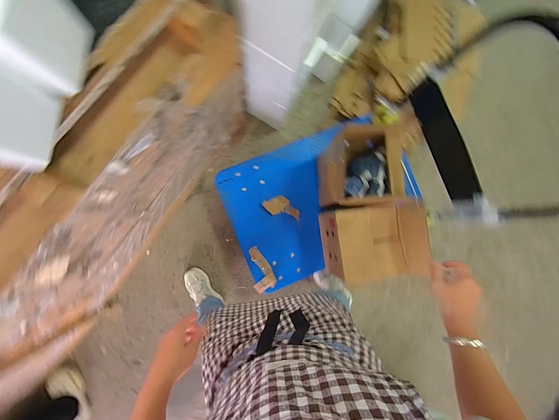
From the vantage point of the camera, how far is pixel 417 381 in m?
1.21

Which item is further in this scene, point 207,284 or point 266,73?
point 207,284

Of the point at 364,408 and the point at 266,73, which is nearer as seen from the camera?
the point at 364,408

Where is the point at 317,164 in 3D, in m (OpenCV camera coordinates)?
(0.168, -0.201, 1.063)

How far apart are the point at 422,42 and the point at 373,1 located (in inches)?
14.96

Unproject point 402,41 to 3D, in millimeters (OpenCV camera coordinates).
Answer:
(584, -802, 1144)

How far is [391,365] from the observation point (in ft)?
4.07

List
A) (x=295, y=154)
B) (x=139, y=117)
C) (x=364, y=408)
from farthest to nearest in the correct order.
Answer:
(x=295, y=154)
(x=139, y=117)
(x=364, y=408)

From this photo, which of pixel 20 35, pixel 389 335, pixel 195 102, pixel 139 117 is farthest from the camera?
pixel 389 335

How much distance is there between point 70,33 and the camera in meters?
0.37

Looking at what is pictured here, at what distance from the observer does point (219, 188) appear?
1006mm

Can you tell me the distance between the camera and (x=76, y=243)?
609mm

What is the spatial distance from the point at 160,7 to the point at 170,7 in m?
0.02

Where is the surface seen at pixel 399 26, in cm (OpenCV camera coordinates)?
(59.2, -90.0, 118.3)

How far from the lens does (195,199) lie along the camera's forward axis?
3.937 ft

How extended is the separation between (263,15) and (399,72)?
2.541ft

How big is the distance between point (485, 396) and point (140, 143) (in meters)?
0.81

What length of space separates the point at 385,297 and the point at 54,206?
138.0 cm

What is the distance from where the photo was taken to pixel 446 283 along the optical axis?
1.569ft

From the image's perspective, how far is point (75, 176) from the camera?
50.6 centimetres

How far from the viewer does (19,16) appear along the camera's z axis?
1.007 feet

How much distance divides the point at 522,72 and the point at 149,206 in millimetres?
1855

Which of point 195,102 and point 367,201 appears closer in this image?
point 195,102
